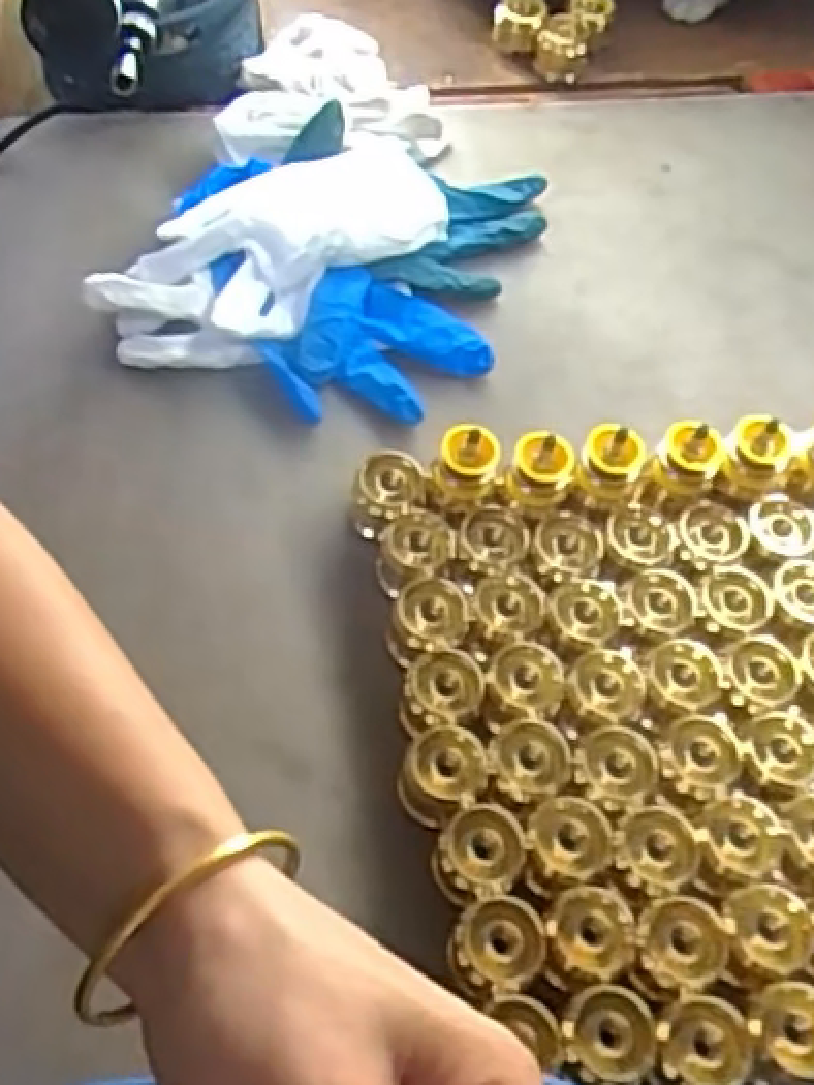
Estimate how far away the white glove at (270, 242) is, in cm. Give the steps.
Edges: (115, 354), (413, 160)
True size ≈ 18.4 cm
Apparent size = √((413 − 115)² + (354 − 160)²) = 356 px
Focal length ≈ 1180 px
Depth = focal length × true size / apparent size = 1180 × 18.4 / 356 = 61.0 cm
